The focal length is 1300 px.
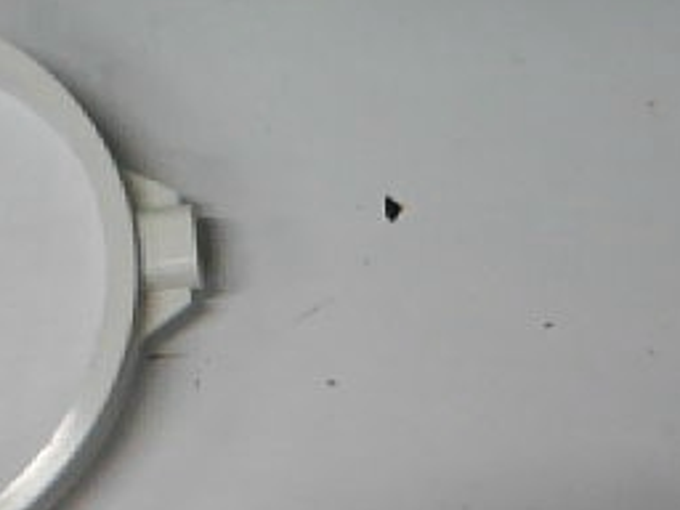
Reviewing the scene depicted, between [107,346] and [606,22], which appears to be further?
[606,22]

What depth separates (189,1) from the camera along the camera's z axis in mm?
293

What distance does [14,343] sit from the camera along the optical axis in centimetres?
27.3

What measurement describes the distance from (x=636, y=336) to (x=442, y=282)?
0.042 m

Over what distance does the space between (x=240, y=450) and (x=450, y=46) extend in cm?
10.0

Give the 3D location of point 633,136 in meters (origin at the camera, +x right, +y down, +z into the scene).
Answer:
(0.064, -0.026, 0.288)

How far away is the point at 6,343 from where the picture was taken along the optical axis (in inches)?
10.76

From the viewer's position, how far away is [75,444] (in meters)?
0.250

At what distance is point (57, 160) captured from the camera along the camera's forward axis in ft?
0.930

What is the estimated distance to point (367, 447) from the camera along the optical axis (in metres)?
0.269

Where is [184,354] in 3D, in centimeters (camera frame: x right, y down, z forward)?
(-3.3, 2.1, 27.3)

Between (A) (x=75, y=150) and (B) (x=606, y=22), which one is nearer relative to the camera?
(A) (x=75, y=150)

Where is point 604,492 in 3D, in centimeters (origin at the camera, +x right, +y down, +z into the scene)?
(5.4, 4.9, 26.8)

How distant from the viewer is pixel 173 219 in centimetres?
26.3

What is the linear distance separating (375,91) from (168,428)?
0.086 meters

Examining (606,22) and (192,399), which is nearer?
(192,399)

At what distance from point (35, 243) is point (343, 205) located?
0.219ft

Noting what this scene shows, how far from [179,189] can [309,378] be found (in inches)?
1.97

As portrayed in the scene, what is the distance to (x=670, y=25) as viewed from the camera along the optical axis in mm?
294

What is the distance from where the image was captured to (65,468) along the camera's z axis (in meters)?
0.252

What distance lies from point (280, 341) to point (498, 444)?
50mm
